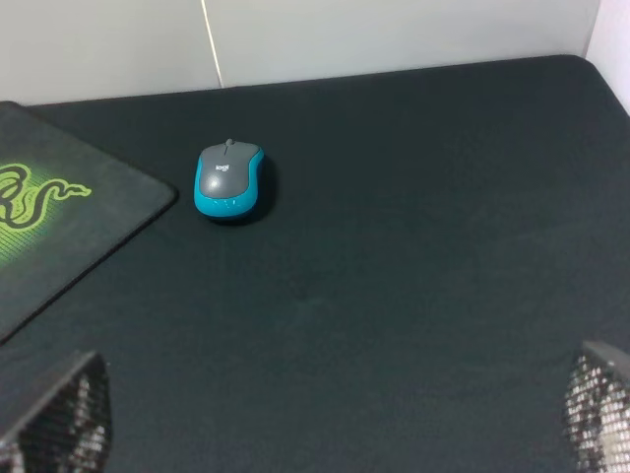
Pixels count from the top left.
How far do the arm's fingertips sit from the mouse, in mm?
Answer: 399 millimeters
